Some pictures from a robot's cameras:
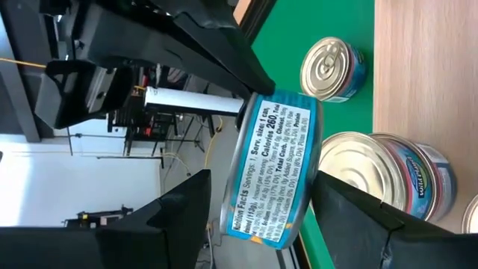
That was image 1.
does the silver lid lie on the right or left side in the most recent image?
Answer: right
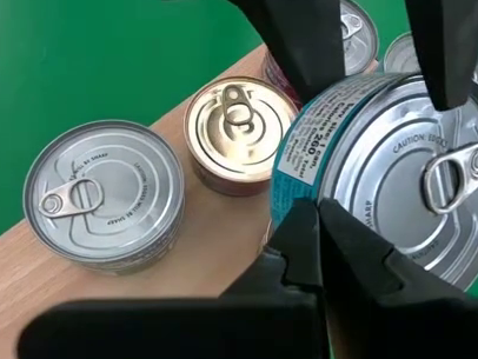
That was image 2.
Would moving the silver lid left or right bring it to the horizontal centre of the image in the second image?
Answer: right
